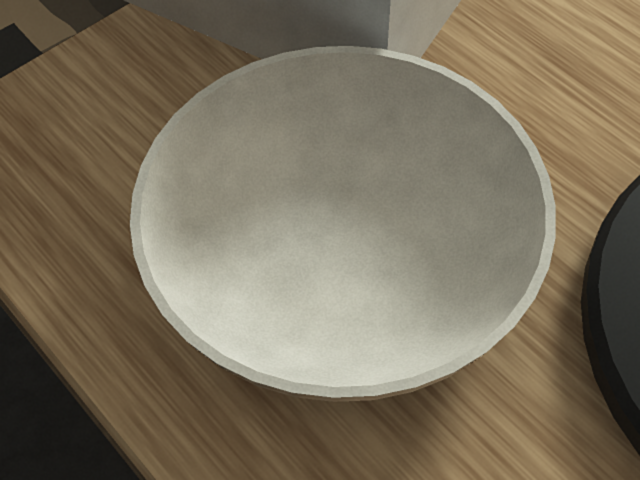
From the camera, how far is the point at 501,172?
296 millimetres

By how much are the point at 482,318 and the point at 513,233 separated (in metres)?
0.03

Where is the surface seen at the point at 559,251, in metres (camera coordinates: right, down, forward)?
(0.079, 0.004, 0.304)

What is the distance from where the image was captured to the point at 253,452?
0.27m

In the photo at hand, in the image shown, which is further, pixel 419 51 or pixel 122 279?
pixel 419 51

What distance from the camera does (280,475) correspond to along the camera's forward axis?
26.5 cm

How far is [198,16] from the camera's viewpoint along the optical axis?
0.35 meters

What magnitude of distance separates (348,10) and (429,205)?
0.07m

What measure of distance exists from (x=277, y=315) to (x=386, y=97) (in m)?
0.09

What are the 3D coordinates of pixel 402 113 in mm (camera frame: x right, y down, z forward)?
(28, -43, 315)

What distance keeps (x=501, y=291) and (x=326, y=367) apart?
0.188 feet

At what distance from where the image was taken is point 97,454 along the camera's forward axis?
908 millimetres

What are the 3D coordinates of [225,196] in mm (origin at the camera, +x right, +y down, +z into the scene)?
(-32, -15, 308)

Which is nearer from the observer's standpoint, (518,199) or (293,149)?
(518,199)

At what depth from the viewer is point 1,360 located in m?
0.96

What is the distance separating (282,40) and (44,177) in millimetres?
99

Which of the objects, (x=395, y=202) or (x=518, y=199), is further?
(x=395, y=202)

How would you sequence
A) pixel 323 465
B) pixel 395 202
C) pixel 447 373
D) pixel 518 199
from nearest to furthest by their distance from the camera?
pixel 447 373, pixel 323 465, pixel 518 199, pixel 395 202

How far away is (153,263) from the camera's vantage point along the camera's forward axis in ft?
0.89

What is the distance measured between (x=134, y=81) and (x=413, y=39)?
0.348ft

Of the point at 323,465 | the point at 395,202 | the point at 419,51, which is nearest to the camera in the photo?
the point at 323,465

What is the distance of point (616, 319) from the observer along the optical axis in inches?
10.82

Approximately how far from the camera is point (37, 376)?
3.130 ft
